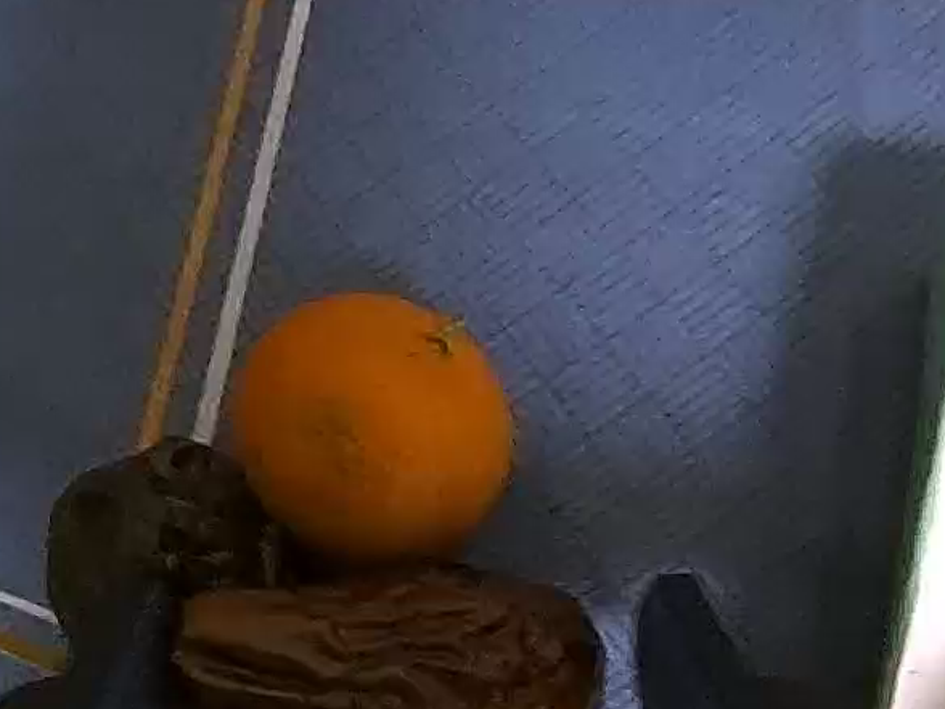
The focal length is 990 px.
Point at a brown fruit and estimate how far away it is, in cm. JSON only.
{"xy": [383, 692], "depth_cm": 10.6}
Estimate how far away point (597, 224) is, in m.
0.148
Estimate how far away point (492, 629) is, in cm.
10.9
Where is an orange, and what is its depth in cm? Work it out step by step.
Pixel: (373, 426)
Edges: (235, 426), (513, 426)
Apparent size = 513 − 235 = 278 px
Physical size ≈ 3.5 cm
Depth = focal length × physical size ÷ apparent size = 990 × 3.5 ÷ 278 = 12.5 cm
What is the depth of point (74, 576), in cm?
12.6
